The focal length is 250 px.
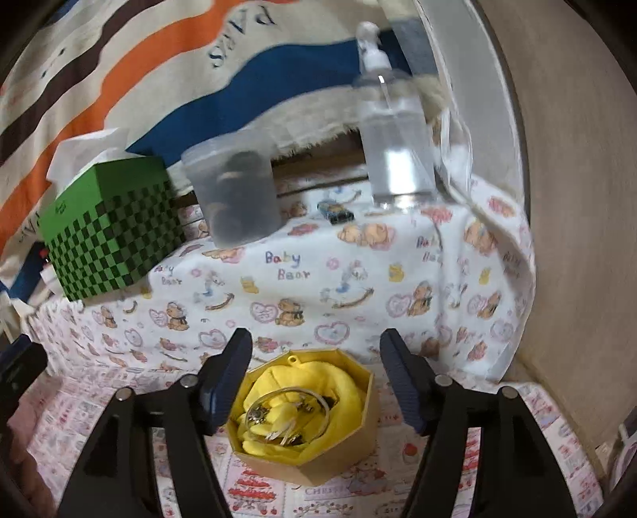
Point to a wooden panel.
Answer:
(577,199)

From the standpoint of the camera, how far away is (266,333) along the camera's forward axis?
0.798 ft

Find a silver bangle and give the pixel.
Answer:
(314, 399)

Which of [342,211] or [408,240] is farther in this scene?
[342,211]

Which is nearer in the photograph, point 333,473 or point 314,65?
point 333,473

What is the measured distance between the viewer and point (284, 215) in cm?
29.4

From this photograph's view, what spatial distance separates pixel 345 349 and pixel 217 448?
0.551 feet

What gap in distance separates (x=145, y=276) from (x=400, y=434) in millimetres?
292

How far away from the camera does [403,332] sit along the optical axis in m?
0.234

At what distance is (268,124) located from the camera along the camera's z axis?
21.9 cm

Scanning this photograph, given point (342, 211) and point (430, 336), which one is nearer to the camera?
point (342, 211)

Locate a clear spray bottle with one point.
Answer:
(393, 139)

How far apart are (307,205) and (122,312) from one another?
27.8 centimetres

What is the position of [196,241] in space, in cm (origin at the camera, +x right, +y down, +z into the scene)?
(-15.3, -3.4, 28.1)

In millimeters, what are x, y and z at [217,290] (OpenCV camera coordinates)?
(-97, 21, 225)

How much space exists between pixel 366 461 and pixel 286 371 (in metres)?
0.112

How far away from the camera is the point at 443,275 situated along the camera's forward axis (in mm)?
198

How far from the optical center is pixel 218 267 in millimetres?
212

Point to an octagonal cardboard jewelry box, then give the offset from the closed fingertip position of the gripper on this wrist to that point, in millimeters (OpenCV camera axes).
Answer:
(342, 450), offset (15, 78, -6)

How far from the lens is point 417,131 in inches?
7.66

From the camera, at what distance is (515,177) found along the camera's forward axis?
18.1 centimetres
